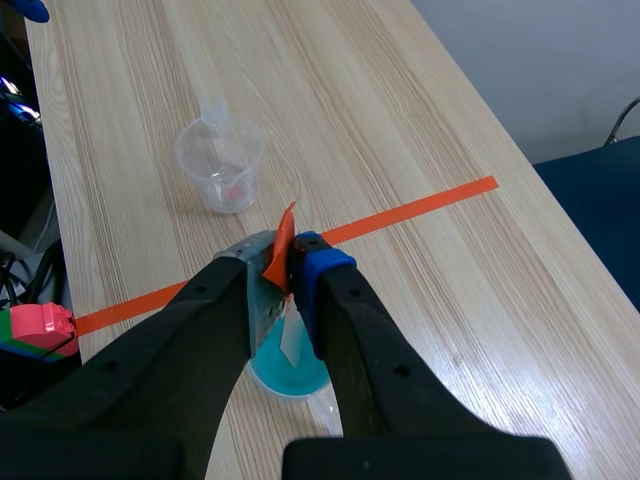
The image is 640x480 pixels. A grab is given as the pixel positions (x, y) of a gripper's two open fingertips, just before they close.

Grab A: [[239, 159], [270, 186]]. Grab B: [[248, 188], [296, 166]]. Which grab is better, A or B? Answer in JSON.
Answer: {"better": "A", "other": "finger_hits_object"}

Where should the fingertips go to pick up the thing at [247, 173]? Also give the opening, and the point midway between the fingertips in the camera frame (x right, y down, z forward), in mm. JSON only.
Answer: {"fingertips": [[243, 160], [274, 153]], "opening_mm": 36, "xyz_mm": [-77, -92, 446]}

